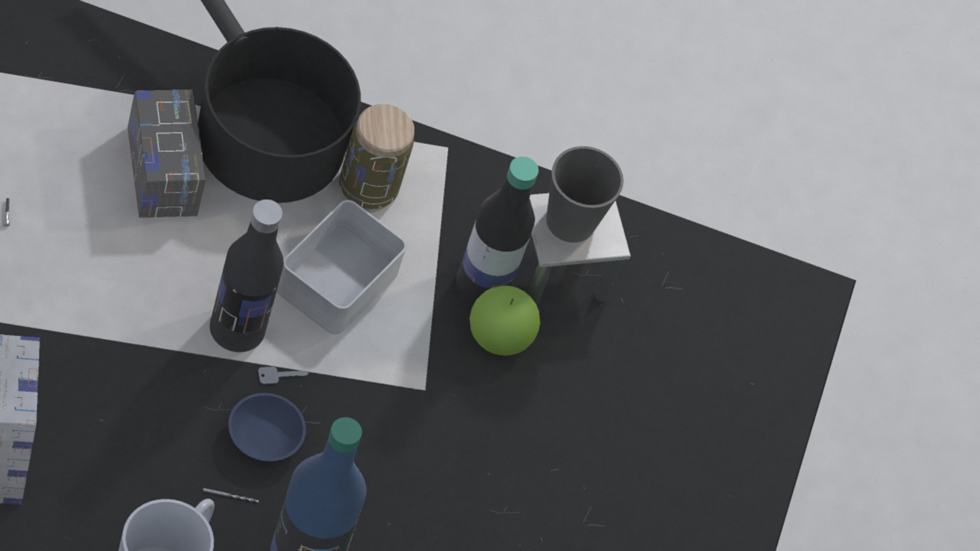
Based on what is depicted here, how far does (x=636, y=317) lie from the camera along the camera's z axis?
4.323 m

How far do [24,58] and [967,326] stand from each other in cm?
157.5

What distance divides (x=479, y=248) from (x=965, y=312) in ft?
4.420

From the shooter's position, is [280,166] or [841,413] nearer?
[280,166]

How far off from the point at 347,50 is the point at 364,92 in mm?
70

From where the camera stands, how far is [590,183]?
424.1 centimetres

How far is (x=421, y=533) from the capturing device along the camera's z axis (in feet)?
13.556

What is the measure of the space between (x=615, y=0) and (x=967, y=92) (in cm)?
51.4

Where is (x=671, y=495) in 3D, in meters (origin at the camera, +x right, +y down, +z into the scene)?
(0.192, 0.234, 4.213)

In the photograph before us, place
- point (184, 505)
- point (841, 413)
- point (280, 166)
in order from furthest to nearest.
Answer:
1. point (841, 413)
2. point (280, 166)
3. point (184, 505)

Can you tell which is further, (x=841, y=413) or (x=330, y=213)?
(x=841, y=413)

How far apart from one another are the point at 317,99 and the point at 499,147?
1015 mm

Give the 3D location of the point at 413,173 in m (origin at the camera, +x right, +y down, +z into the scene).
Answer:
(-0.085, -0.113, 4.367)

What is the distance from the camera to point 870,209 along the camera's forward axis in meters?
5.445

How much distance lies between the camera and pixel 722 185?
17.782ft

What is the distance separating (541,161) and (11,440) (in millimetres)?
1570

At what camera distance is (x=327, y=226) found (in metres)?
4.272

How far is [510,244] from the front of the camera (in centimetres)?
418.6

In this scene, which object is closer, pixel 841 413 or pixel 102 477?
pixel 102 477

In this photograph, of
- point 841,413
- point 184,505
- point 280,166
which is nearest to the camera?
point 184,505

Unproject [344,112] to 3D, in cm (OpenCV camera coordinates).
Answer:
(-16.0, -18.0, 435.4)

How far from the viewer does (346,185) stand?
4313mm

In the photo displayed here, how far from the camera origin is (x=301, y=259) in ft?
14.003
